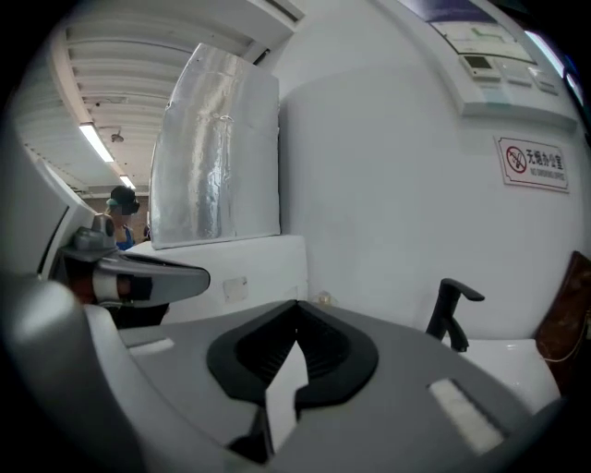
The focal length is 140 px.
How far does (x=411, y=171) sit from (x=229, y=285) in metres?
0.480

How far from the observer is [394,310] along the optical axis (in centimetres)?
28.7

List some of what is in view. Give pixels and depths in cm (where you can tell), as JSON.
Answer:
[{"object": "black faucet", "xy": [450, 314]}, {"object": "small bottle", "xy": [321, 298], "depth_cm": 32.4}]

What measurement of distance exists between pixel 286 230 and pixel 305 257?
0.125 meters

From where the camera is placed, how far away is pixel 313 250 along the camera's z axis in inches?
17.39

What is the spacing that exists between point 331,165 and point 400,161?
0.621 feet

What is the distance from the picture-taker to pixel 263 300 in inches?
13.07

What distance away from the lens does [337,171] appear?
0.371m

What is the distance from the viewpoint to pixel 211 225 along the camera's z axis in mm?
293

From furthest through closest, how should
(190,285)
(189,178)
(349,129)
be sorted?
(349,129) > (189,178) > (190,285)

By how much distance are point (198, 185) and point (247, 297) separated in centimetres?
28.3

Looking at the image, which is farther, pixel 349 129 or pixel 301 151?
pixel 301 151

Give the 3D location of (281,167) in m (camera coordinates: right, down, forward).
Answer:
(-0.062, -0.258, 0.516)

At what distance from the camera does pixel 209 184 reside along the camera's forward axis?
0.931ft

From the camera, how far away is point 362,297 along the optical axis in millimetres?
345

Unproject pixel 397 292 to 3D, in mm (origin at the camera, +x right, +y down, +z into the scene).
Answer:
(248, 146, 285)

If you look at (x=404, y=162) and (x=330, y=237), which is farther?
(x=330, y=237)

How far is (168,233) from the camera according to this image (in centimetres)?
22.5
